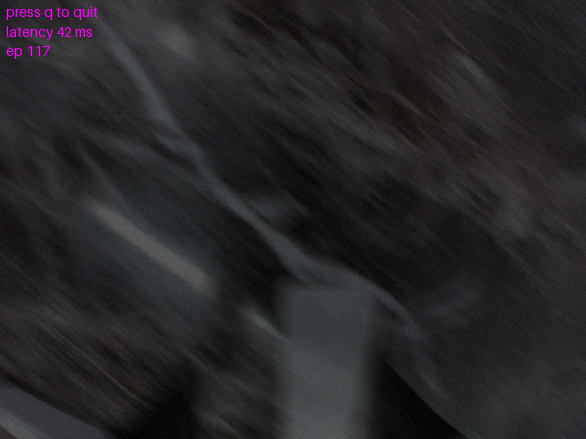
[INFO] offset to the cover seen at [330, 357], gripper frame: 15 millimetres right, then 5 millimetres up, then 5 millimetres forward
